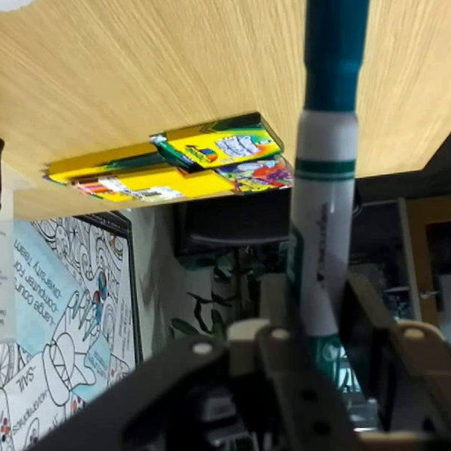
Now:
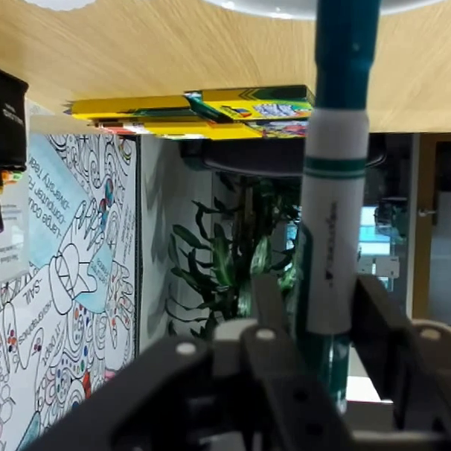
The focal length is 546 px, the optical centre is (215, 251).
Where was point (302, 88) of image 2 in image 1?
[256, 115]
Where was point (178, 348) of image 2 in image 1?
on the gripper
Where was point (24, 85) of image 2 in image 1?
[0, 142]
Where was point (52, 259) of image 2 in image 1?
[46, 347]
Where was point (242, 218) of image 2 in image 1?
[240, 306]
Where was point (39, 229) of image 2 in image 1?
[30, 316]
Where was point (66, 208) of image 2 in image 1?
[58, 296]
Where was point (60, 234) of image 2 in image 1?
[53, 323]
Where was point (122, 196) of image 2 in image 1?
[116, 290]
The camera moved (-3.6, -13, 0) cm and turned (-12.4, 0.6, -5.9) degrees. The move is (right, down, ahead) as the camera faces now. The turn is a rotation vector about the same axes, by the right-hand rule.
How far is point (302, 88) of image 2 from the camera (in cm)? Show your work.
Same point in image 1: (256, 115)
Lens distortion: small
Without the rotation = (256, 115) rotated by (12.4, -0.6, 5.9) degrees = (275, -14)
Disparity in y = -14 - 88 = -102 px
Pixels from centre = -14 - 251 = -265 px
Depth = (focal length * move down - pixels from centre * move ahead) / disparity = (546 * (-13) - (-265) * 0) / (-102) = (-7098 - 0) / (-102) = -7098 / (-102) = 69.6 cm
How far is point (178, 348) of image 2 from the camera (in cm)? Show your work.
Same point in image 1: it moves with the camera, so can't triangulate
Estimated depth: about 12.1 cm
